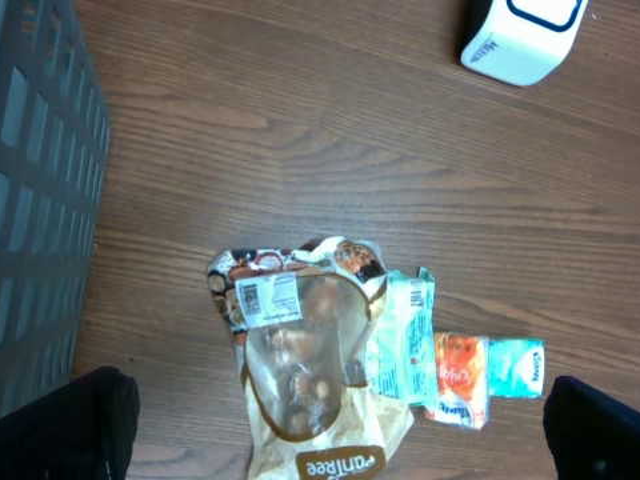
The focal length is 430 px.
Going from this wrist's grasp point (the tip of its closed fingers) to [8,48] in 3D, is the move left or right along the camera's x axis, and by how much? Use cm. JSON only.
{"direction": "left", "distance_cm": 10.5}

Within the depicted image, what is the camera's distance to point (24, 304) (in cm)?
20.0

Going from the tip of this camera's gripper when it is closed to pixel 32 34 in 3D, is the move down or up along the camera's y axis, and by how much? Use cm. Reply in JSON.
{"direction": "up", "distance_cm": 11.0}

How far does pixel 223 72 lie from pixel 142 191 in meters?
0.125

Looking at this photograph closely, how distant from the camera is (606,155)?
46.3 cm

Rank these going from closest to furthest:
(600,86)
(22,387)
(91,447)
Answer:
(91,447) → (22,387) → (600,86)

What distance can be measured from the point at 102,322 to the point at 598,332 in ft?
1.568

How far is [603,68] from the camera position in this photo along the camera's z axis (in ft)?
1.547

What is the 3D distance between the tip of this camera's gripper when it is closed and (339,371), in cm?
25.6

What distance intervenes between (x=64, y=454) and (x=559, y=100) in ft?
1.708

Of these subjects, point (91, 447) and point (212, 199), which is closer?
point (91, 447)

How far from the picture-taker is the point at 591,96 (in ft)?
1.526

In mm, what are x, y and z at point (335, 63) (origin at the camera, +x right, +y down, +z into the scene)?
(15, -165, 405)

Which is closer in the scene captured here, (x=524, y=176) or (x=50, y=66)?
(x=50, y=66)

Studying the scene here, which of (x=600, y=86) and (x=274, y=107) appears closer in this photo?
(x=274, y=107)

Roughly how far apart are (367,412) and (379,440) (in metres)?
0.022

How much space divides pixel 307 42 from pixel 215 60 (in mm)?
86

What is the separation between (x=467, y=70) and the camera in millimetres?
434

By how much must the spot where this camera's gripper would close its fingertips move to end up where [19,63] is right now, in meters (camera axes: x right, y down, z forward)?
(-0.108, -0.096, 0.060)

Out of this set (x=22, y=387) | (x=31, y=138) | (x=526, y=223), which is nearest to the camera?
(x=31, y=138)

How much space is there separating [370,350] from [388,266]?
0.080m

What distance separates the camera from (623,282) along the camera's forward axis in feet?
1.495

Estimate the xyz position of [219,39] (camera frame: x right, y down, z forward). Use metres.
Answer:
(-0.088, -0.176, 0.383)

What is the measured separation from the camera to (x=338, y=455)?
0.324m

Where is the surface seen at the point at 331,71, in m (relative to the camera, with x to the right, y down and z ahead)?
(0.011, -0.157, 0.403)

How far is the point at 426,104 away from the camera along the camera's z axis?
0.421 m

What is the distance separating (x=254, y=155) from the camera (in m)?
0.382
